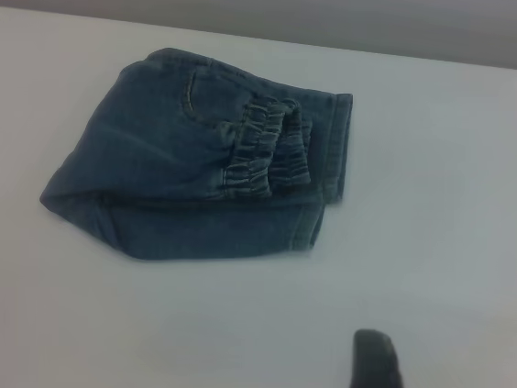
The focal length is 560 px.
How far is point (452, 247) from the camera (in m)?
0.546
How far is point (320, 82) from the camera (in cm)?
70.6
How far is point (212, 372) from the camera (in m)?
0.462
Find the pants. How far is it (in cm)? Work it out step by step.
Pixel: (165, 177)
Endpoints: (83, 134), (340, 201)
Span in the image = √((340 - 83)² + (201 - 134)²) = 266 px
True span ≈ 27.3 cm
Depth = focal length · true span / span in the image = 560 · 27.3 / 266 = 57.5 cm
